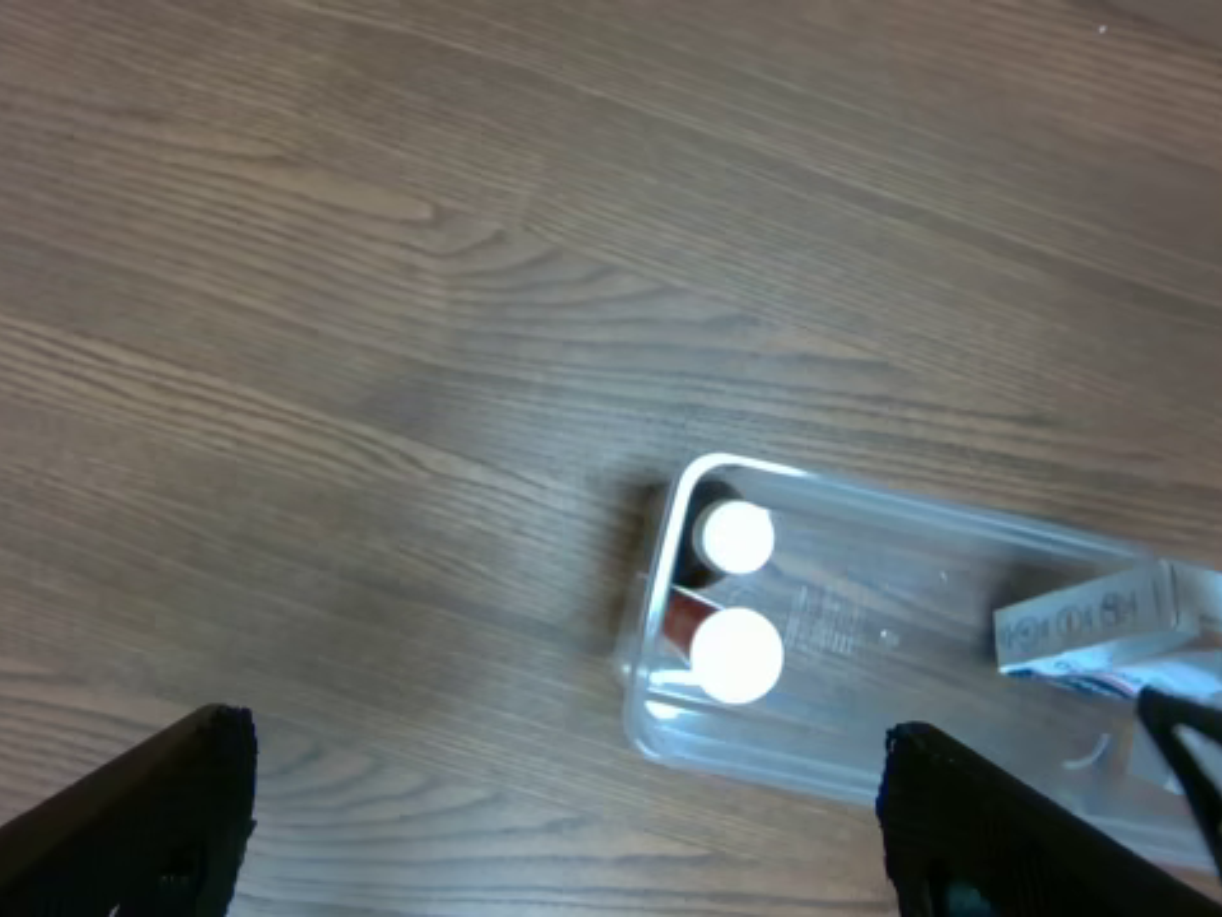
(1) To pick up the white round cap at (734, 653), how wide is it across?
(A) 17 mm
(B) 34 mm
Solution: B
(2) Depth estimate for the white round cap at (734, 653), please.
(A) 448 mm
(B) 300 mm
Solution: B
